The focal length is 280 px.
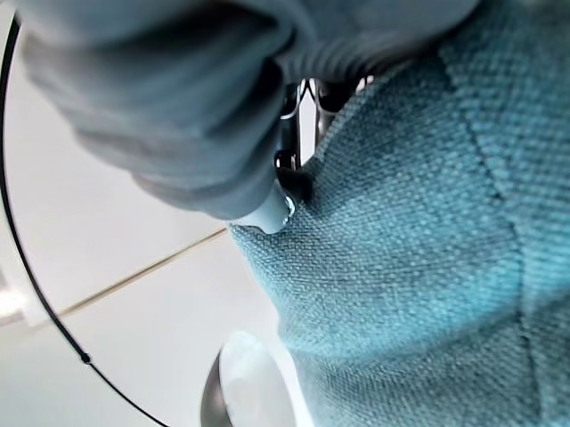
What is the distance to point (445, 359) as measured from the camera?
10.0 cm

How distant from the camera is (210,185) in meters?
0.08

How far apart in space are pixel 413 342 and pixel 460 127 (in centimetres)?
7.2

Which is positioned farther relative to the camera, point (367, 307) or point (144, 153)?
point (367, 307)

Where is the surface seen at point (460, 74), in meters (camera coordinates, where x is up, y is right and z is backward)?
(0.036, 0.045, -0.067)

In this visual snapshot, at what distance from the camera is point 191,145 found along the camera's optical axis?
62mm

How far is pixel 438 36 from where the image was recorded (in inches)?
2.82

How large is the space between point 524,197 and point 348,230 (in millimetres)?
49

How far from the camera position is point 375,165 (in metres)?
0.09

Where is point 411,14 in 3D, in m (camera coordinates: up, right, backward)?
(0.045, 0.030, -0.060)

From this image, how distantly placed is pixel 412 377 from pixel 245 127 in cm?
10.4

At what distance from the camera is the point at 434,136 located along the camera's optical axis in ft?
0.26

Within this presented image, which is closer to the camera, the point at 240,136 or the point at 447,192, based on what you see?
the point at 240,136

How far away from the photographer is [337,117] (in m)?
0.09

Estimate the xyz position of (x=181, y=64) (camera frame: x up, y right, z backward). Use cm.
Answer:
(2.7, -1.5, -4.8)

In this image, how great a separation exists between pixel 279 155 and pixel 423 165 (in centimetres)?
6.0

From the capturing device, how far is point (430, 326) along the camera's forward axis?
0.10 m

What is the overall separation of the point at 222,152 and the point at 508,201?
0.269 feet

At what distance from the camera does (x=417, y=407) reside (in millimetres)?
103

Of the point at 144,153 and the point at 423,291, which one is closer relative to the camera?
the point at 144,153

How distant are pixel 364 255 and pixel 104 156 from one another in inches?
3.34
